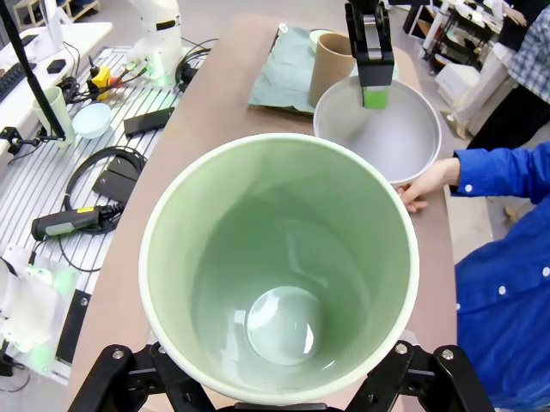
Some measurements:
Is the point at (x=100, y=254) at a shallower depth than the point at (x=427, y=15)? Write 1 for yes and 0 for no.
1
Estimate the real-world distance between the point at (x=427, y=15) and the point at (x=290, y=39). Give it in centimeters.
296.9 cm
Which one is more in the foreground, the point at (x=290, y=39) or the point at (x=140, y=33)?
the point at (x=290, y=39)
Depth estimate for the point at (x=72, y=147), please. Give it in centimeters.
70.0 cm
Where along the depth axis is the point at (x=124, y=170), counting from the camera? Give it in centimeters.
67.3 cm
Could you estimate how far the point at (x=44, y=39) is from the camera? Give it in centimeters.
84.3 cm
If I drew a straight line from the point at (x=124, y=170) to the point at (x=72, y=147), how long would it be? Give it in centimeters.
20.7 cm
